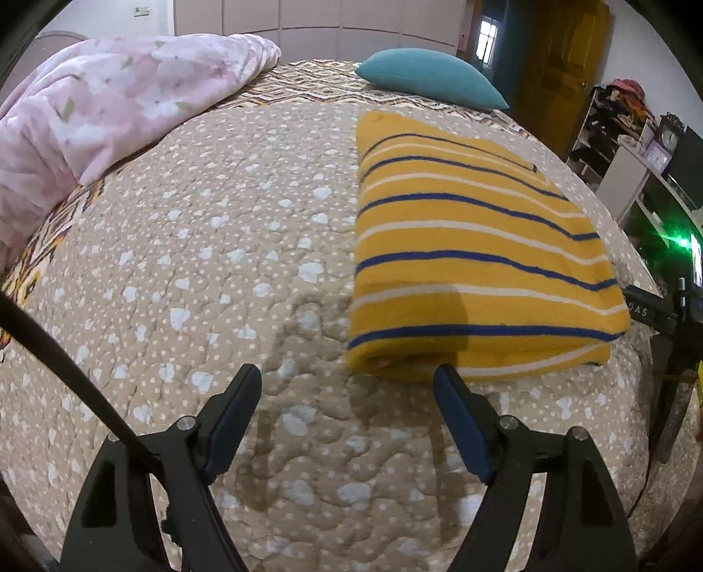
Can you tell how far the folded striped garment at (475, 260) is from the camera in centimeters? A rough figure will do. Digits only.
13
Work out how far the spot at (120, 341) is from the camera's viewpoint. (Unit: centimeters) A rough figure will do. Digits only.
14
The spot at (360, 238) is less than 10 cm from camera, true? True or false?
false
